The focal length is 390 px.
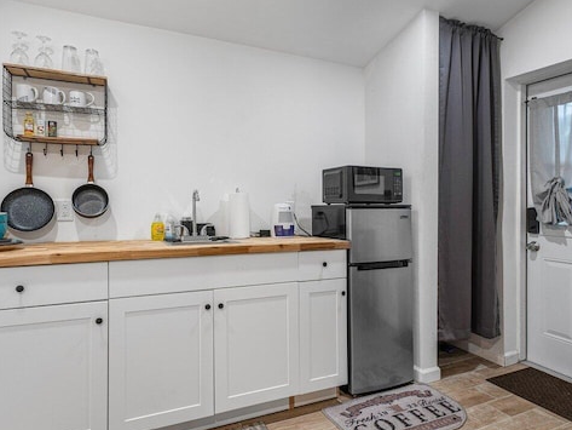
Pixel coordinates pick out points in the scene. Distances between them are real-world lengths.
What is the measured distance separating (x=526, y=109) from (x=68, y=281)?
3.22 metres

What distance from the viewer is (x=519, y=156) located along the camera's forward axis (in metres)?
2.95

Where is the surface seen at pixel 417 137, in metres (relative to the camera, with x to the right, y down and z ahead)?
(0.88, -0.52, 2.60)

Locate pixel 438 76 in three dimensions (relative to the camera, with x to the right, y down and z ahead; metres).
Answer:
(1.03, -0.94, 2.62)

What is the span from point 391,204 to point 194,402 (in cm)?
171

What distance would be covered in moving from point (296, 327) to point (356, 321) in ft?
1.29

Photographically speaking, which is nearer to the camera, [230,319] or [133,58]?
[230,319]

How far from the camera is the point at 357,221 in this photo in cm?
241

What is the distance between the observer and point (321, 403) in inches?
93.3

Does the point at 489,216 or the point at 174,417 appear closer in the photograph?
the point at 174,417

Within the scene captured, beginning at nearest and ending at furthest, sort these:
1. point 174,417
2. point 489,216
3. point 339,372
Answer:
1. point 174,417
2. point 339,372
3. point 489,216

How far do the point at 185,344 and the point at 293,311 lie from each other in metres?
0.62

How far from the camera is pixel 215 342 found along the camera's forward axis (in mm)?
2042

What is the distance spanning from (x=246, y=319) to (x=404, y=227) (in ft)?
3.88

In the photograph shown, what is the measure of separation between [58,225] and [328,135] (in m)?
1.98

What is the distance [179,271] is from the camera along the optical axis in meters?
1.96

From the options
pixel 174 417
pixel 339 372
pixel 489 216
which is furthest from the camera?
pixel 489 216

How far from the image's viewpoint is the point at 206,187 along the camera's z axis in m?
2.65

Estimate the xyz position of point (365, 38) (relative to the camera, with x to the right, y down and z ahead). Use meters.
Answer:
(0.59, -1.31, 2.85)

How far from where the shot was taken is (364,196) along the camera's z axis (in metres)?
2.52

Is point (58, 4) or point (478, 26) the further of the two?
point (478, 26)

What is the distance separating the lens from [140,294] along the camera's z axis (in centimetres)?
188

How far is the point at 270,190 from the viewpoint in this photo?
288 centimetres
